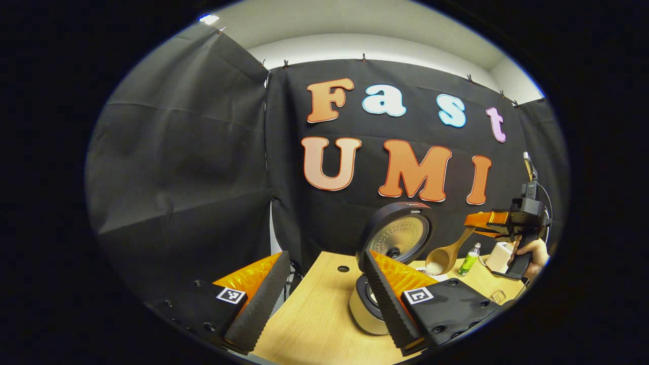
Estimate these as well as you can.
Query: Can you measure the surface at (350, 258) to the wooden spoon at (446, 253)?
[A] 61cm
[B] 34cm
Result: A
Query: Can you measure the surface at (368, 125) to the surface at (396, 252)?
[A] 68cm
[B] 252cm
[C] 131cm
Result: A
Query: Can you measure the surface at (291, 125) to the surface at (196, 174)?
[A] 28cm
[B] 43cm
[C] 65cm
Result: C
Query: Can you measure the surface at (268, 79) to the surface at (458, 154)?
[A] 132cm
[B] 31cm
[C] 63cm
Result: A
